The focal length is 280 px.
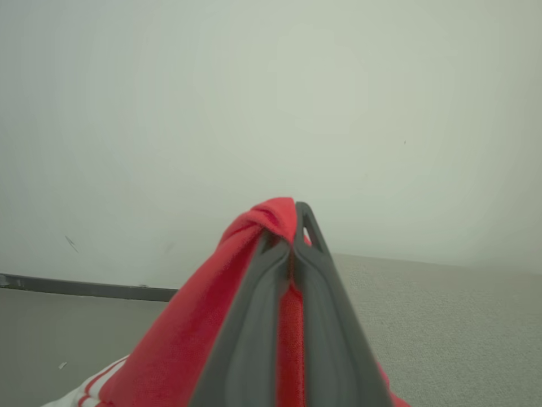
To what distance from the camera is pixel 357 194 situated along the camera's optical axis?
73.5cm

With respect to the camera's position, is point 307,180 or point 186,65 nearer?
point 186,65

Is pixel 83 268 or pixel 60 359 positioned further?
pixel 83 268

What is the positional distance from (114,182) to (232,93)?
371mm

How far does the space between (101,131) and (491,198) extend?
3.283 feet

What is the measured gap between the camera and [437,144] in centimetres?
67.0

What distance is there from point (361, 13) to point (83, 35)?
588 millimetres

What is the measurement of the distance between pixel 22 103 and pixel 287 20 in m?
0.623

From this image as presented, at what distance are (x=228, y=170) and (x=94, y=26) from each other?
41.6 centimetres

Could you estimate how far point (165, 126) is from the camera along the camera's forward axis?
0.666 m

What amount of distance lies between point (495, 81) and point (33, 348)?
122.6 centimetres

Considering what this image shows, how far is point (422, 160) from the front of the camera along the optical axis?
687 mm

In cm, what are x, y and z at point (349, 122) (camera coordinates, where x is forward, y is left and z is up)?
(66.0, -18.9, 19.1)

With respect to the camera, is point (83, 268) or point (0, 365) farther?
point (83, 268)

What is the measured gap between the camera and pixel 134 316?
78.6 centimetres

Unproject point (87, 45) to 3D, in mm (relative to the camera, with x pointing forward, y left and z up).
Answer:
(597, 394, 340)

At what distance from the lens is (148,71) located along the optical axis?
0.620 m

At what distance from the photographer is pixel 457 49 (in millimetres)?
576

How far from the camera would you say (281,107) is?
64.9 centimetres

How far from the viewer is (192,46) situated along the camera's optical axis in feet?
1.973

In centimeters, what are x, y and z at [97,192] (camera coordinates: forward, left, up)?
(71.9, 44.0, 2.8)

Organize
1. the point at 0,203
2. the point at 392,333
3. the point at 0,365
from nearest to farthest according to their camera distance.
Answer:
1. the point at 392,333
2. the point at 0,365
3. the point at 0,203

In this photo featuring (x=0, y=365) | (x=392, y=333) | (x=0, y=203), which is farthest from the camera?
(x=0, y=203)
